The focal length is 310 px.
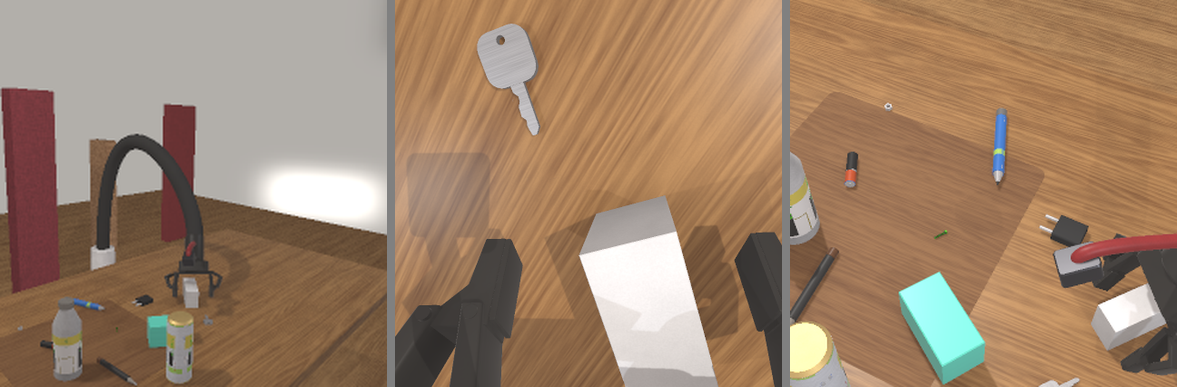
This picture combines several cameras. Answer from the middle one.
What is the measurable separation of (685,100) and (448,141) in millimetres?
116

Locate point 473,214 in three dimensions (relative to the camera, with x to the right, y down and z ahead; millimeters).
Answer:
(-60, 11, 168)

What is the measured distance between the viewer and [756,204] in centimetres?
14.4

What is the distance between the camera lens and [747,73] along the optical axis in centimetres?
13.1

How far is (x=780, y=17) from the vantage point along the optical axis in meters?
0.12

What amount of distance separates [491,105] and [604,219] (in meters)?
0.08

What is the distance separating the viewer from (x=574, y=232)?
16.2cm

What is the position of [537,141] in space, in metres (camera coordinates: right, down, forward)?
(-0.025, -0.025, 0.153)

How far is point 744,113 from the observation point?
13.5 cm

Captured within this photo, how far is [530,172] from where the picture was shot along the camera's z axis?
6.19 inches

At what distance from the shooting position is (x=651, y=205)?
140 mm

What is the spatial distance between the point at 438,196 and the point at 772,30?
0.17 m

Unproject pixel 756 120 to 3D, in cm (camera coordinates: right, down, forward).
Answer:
(7.5, -3.2, 13.5)

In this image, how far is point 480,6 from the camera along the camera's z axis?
141 millimetres

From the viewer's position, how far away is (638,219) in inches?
5.03
